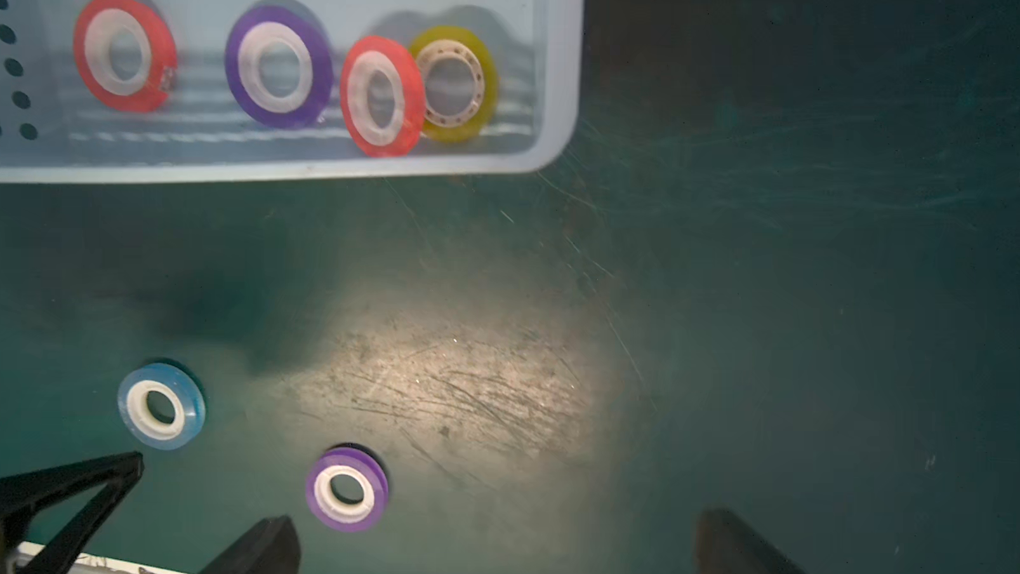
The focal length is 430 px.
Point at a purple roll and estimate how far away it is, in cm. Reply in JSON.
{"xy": [266, 26], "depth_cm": 21.9}
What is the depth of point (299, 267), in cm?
25.1
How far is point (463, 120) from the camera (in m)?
0.21
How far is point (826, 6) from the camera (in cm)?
19.9
